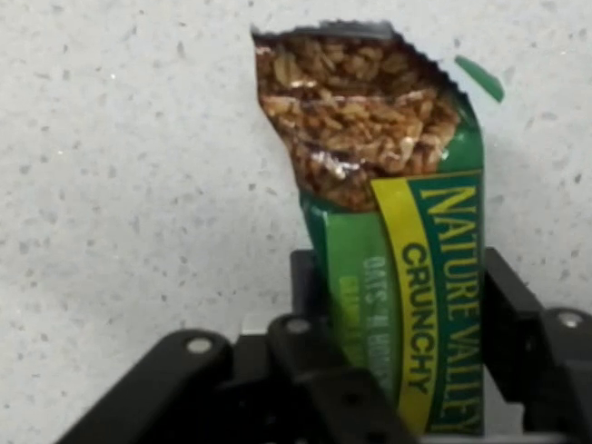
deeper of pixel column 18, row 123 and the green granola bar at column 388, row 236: pixel column 18, row 123
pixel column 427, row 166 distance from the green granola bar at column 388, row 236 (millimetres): 17
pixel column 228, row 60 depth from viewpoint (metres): 0.187
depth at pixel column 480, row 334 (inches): 5.9
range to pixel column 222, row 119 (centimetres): 19.1
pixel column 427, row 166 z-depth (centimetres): 14.1
